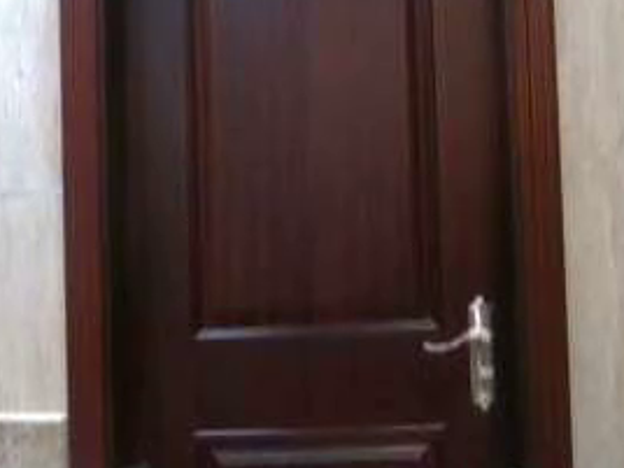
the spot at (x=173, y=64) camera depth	142cm
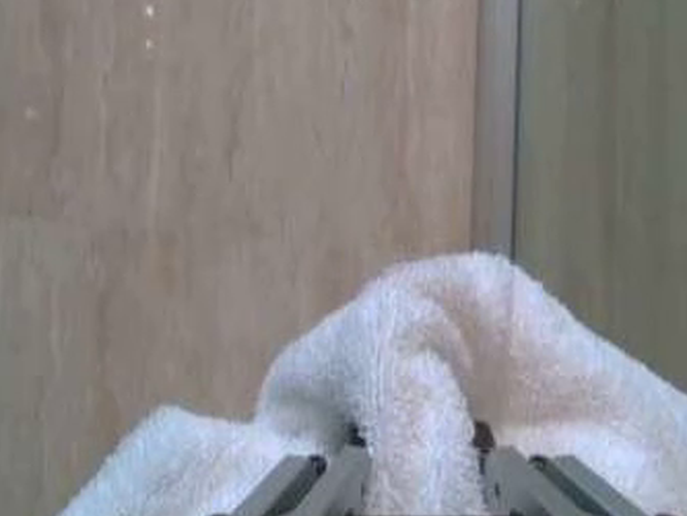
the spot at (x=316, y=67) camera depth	69cm
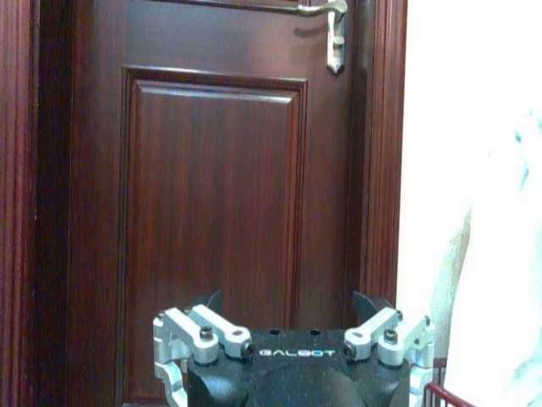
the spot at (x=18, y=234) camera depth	53cm
